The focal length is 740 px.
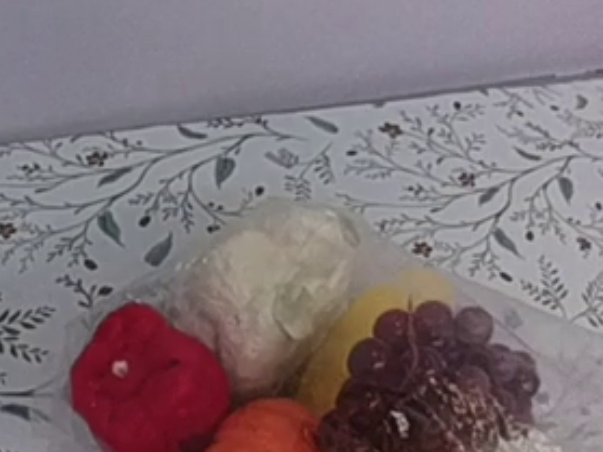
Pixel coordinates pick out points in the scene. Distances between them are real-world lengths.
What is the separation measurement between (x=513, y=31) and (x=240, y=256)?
0.43 m

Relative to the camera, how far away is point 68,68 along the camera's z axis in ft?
1.65

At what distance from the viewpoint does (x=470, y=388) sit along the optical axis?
0.993ft

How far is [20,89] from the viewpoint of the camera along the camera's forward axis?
49.9cm

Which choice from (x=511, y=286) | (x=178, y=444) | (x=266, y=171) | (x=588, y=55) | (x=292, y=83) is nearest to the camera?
(x=178, y=444)

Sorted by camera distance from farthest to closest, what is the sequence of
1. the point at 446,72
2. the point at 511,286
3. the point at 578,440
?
the point at 446,72, the point at 511,286, the point at 578,440

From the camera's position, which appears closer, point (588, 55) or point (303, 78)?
point (303, 78)

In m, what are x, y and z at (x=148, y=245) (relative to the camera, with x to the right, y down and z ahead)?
(-0.101, 0.013, 0.479)

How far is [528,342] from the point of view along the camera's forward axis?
47.7 centimetres

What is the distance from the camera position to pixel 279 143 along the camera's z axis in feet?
1.86

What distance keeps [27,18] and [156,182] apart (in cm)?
14.8

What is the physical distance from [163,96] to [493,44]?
31.2cm

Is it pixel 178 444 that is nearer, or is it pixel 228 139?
pixel 178 444

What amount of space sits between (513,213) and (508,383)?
0.24 m

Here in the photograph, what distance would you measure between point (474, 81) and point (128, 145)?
1.113 feet

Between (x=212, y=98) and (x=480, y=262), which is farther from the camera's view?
(x=212, y=98)

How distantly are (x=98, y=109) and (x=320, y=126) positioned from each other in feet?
0.58

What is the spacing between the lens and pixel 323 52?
0.59 metres

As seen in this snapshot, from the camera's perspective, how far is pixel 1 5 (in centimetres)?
44.4

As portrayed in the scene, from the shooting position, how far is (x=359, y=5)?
56.3 centimetres

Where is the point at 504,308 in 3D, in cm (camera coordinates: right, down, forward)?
(14.0, 5.7, 49.4)

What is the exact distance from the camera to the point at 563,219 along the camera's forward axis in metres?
0.56

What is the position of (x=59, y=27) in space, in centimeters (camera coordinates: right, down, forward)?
(-16.6, -13.7, 47.5)
